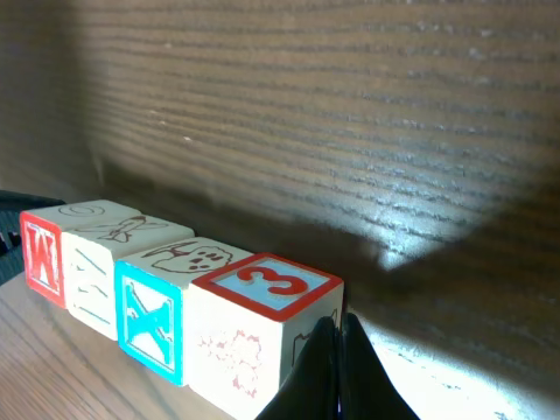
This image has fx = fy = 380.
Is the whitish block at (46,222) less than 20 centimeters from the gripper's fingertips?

Yes

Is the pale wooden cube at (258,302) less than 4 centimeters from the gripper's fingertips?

Yes

